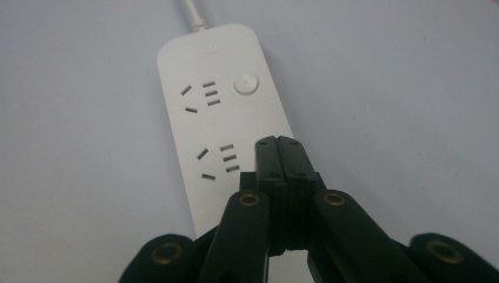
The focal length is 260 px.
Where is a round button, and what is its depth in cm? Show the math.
Position in the image: (245, 83)
Edge pixels: (234, 83), (258, 83)
Size in the image = 258 - 234 = 24 px
Actual size ~ 1.4 cm
Depth = focal length * actual size / size in the image = 260 * 1.4 / 24 = 15.2 cm
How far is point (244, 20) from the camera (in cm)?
20.5
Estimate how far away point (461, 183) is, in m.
0.17
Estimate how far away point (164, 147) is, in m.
0.18
